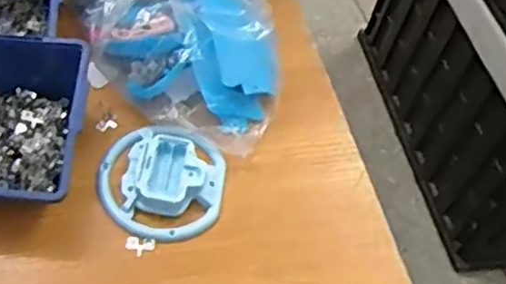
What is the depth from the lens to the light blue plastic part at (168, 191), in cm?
51.5
